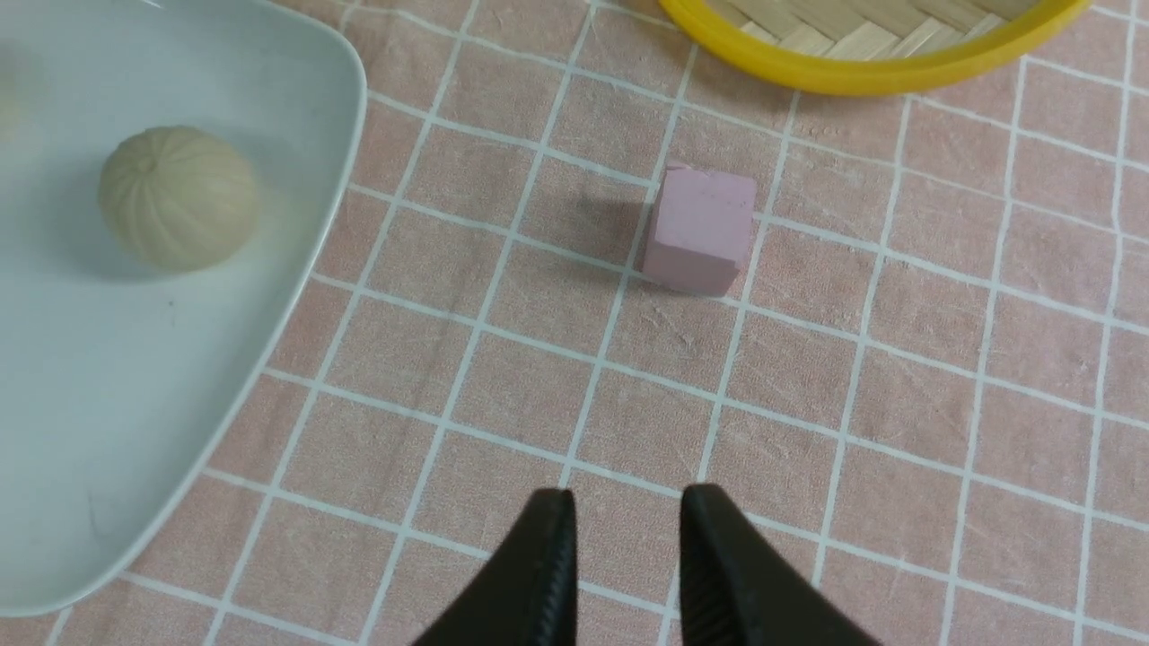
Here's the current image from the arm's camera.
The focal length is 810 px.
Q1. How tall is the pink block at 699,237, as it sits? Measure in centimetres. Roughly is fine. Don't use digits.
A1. Three centimetres.

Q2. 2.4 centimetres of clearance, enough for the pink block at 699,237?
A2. Nope.

